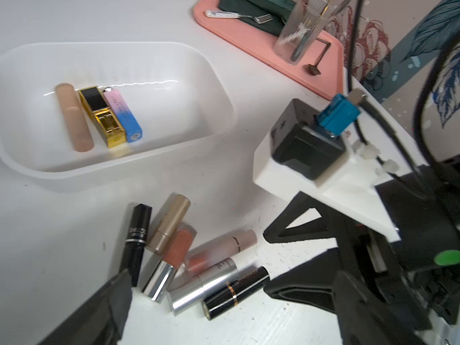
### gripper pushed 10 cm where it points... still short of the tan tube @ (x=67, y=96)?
Yes

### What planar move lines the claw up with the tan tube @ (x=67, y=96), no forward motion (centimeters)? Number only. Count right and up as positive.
[-20.3, 2.3]

